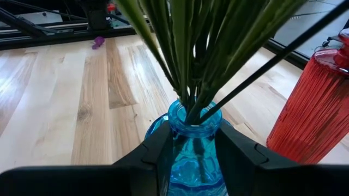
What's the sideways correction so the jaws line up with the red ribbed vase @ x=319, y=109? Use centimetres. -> right by 10.4
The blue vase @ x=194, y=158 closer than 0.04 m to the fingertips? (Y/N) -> Y
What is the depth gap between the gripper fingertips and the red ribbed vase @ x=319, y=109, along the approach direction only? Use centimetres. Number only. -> 3.3
